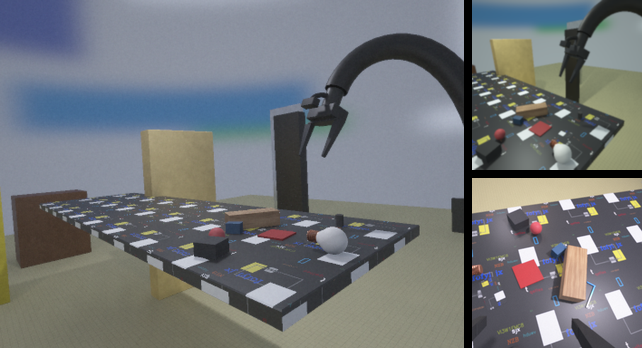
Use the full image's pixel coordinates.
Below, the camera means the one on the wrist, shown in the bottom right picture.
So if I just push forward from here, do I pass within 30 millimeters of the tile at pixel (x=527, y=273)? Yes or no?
no
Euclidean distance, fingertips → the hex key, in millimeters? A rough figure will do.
~270 millimeters
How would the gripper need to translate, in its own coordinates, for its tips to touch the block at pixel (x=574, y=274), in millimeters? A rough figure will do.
right: 102 millimeters, up: 35 millimeters and forward: 196 millimeters
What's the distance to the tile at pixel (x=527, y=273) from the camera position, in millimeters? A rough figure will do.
~352 millimeters
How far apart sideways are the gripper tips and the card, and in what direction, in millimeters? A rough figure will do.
left: 121 millimeters
